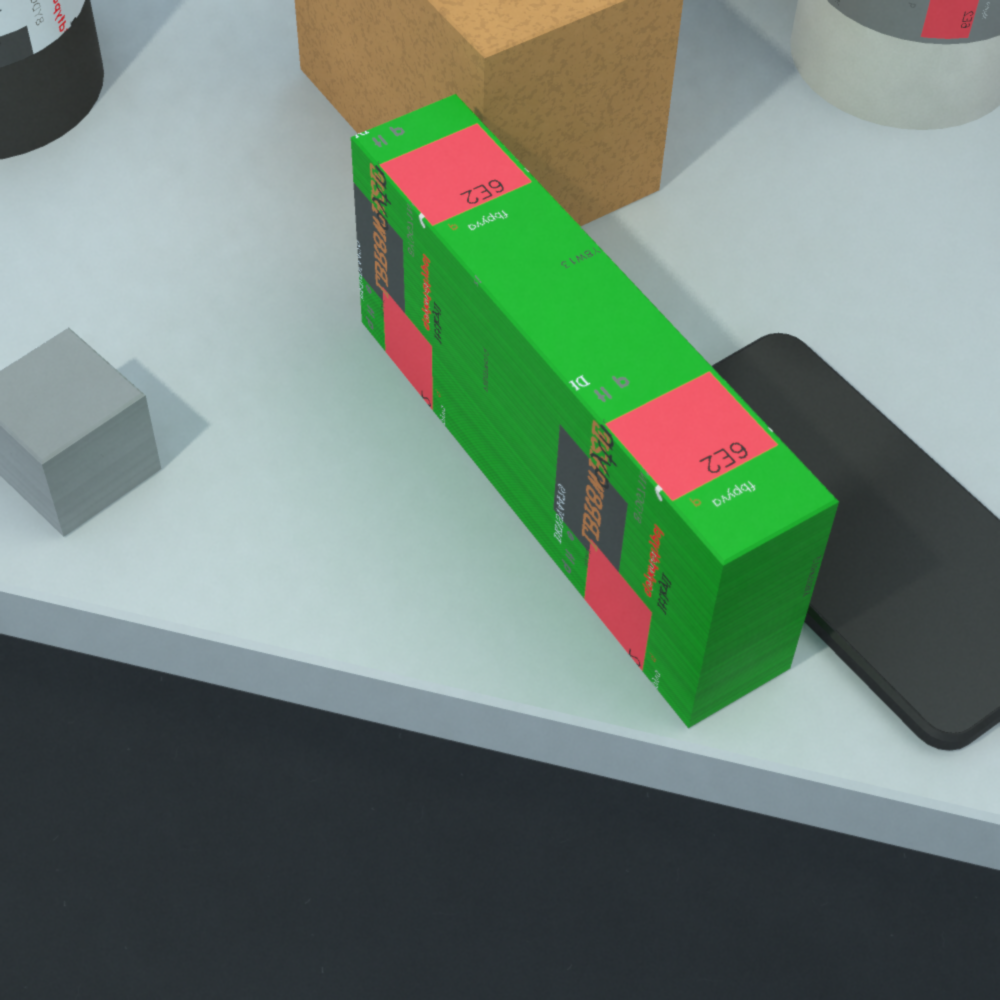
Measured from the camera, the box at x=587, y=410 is 47.5 cm away.
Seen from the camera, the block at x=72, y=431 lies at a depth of 52.4 cm.
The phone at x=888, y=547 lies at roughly 54.2 cm from the camera.
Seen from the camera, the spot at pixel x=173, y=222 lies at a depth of 63.0 cm.
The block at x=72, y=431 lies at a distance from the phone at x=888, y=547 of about 24.7 cm.
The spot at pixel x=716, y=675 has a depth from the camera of 49.5 cm.
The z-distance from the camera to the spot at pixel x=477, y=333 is 51.8 cm.
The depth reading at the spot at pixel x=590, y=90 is 58.2 cm.
